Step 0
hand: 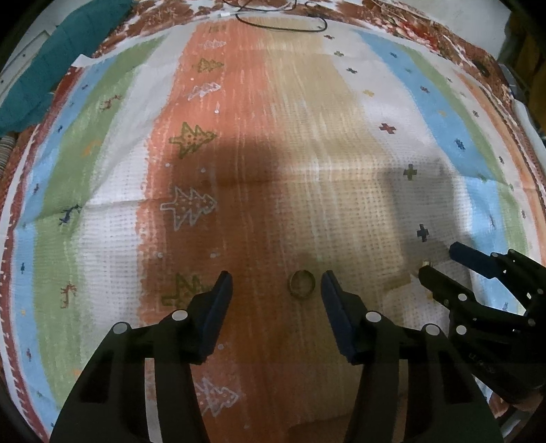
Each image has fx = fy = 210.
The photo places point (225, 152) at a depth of 16 centimeters.
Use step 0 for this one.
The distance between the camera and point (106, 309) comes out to 11 centimeters.
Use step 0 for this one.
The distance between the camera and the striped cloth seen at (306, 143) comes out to 17 centimeters.
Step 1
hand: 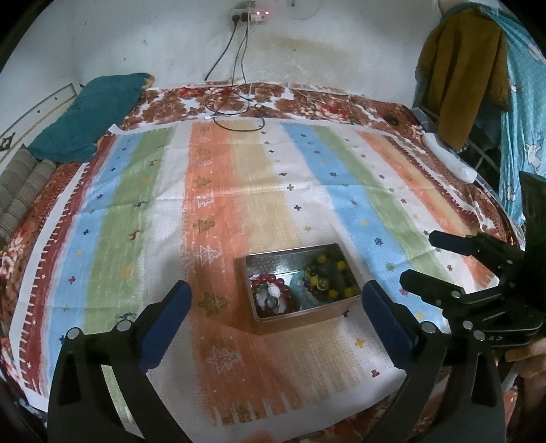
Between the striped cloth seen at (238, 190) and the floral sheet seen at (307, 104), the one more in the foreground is the striped cloth.
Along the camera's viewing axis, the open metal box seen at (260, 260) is 28 centimeters out.
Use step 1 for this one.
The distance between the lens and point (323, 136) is 71 centimeters.
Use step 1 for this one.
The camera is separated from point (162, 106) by 71 centimeters.
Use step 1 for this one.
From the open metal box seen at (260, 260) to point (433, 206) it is 59 centimeters.
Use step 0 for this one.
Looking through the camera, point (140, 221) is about 14 centimeters away.
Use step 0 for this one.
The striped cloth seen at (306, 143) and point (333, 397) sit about 20 centimeters from each other.
